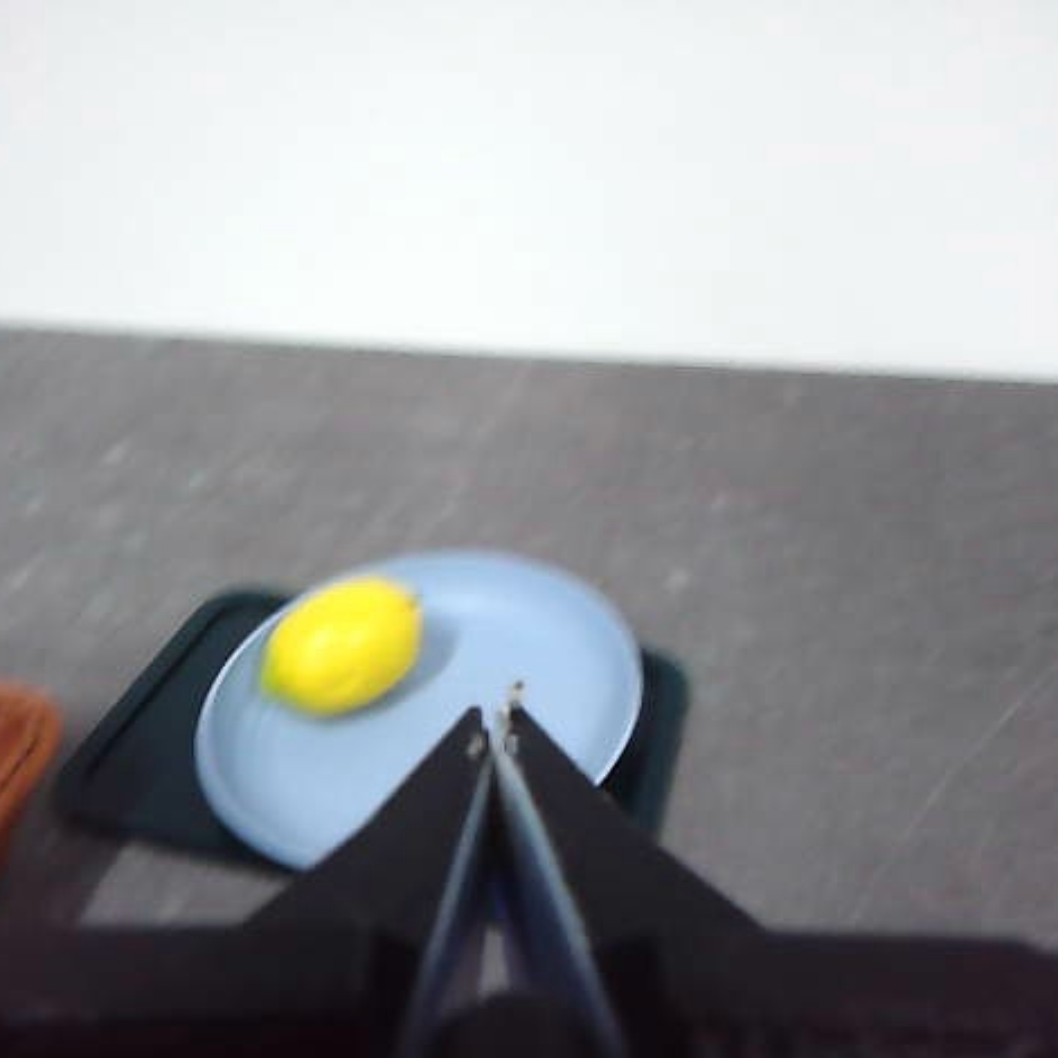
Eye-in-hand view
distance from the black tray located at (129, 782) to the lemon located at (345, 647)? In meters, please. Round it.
0.12 meters

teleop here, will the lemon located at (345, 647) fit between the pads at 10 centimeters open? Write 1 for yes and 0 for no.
1

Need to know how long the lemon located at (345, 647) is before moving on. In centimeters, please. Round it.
8 centimeters

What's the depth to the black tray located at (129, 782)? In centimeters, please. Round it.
46 centimeters

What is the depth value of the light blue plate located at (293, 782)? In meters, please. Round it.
0.45 meters

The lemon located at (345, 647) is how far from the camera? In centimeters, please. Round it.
46 centimeters

